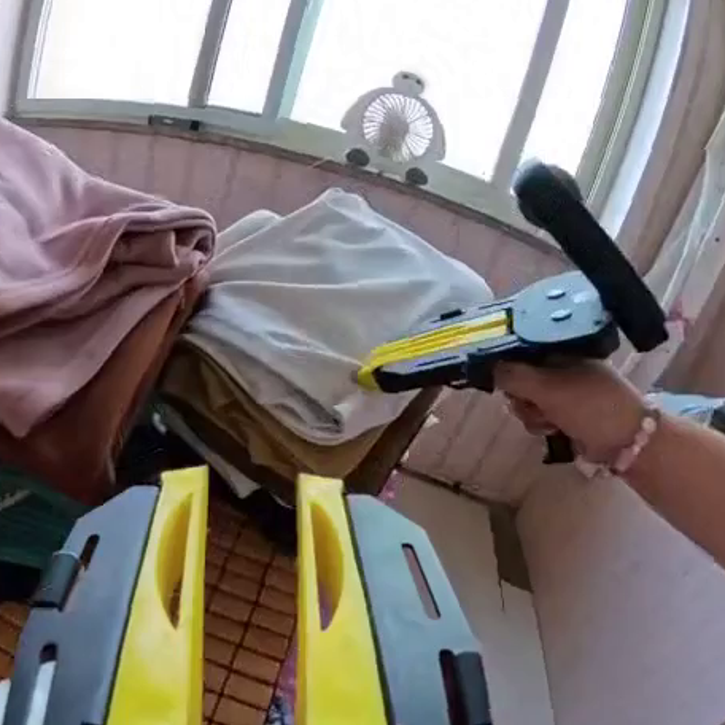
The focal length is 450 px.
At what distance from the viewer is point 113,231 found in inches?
8.76

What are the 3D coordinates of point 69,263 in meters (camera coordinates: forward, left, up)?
(0.210, 0.154, 0.062)

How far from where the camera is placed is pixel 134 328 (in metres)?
0.233

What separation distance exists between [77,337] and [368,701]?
229mm

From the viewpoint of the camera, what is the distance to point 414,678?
63 mm

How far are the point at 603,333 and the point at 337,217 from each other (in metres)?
0.221

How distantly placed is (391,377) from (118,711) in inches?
8.70

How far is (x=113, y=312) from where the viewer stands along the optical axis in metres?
0.230

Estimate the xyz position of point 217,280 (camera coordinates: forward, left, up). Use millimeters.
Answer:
(304, 99, 60)

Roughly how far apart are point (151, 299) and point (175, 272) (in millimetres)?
26

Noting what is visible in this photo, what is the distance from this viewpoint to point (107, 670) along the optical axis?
0.051 m

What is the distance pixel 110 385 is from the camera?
0.216 meters

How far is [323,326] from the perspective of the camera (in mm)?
290

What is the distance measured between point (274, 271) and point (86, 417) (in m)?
0.163

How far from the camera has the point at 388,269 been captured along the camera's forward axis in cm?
33.1

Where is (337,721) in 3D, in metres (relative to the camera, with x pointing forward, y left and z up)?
(0.053, 0.001, -0.053)

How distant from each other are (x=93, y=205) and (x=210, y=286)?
9.8 cm

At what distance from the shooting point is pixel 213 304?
0.948 feet
